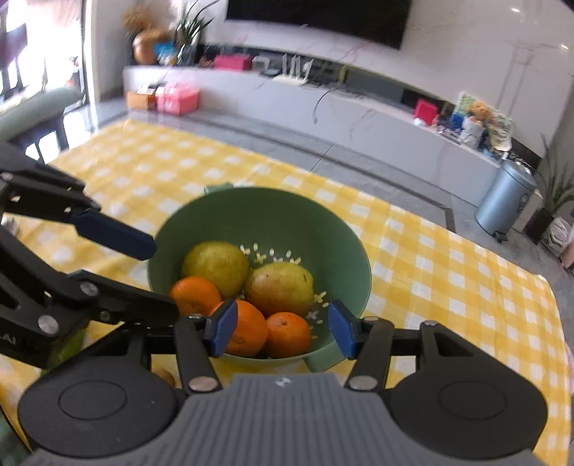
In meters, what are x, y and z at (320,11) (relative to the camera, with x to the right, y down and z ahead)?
(0.210, -1.352, 1.243)

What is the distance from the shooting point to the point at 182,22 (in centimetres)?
152.4

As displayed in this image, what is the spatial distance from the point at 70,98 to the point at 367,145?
150.0cm

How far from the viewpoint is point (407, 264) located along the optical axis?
1.187 ft

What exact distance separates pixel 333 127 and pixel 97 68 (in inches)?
88.56

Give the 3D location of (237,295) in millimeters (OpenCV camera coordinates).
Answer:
(-47, 61, 256)

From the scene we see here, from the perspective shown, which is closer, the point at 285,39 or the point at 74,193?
the point at 74,193

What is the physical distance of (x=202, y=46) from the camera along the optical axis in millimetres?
1744

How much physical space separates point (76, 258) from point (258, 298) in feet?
0.832

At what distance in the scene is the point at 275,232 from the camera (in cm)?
32.0

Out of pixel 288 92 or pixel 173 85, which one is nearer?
pixel 288 92

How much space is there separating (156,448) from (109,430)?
0.037ft

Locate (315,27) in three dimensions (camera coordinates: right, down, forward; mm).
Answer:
(178, -1278, 1332)

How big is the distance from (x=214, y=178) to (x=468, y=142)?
1.566 meters

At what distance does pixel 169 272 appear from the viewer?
0.777 feet

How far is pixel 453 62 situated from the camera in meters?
1.164

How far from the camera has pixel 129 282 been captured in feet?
0.887

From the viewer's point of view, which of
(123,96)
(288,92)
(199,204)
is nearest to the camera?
(199,204)

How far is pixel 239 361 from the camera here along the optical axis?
0.520 ft

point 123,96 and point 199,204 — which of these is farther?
point 123,96

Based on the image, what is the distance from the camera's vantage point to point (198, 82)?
168.6cm

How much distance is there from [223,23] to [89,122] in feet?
4.260

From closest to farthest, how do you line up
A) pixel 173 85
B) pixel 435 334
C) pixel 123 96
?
pixel 435 334 → pixel 173 85 → pixel 123 96
